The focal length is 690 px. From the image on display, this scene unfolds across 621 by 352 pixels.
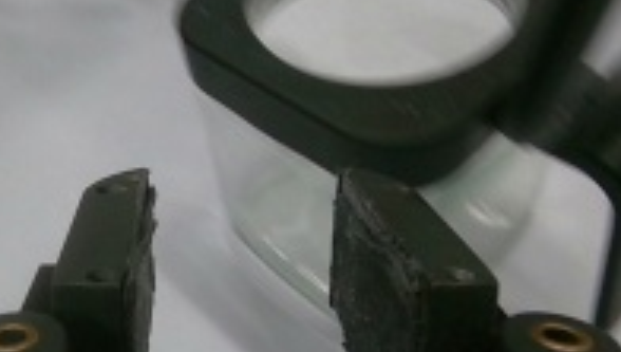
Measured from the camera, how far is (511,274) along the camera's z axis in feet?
0.650

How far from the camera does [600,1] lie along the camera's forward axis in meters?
0.082

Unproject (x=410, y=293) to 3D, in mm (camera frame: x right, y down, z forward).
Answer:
(11, 13, 79)

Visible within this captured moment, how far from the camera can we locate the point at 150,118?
0.244 meters

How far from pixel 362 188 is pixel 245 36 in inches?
1.80

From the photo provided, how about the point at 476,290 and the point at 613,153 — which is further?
the point at 613,153

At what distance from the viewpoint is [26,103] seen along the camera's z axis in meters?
0.253

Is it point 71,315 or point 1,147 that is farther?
point 1,147

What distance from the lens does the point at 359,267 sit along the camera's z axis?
0.316ft

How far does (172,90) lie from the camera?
0.828 feet

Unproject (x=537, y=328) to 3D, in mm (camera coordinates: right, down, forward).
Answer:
(23, 16, 77)

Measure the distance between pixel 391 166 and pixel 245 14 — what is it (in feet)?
0.159

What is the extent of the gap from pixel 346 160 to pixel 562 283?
0.308 feet

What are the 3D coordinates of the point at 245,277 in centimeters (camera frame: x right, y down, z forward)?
(-1.9, 3.0, 20.0)

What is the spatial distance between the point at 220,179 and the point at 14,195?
0.236ft

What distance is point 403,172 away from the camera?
0.128 m

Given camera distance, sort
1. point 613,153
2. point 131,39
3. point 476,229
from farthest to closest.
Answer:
1. point 131,39
2. point 476,229
3. point 613,153

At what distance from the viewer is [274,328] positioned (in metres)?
0.190

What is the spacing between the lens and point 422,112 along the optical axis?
12.5cm

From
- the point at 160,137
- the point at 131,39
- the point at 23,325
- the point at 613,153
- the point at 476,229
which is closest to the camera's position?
the point at 23,325

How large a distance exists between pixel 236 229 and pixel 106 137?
2.55 inches

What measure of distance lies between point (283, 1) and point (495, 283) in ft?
0.350
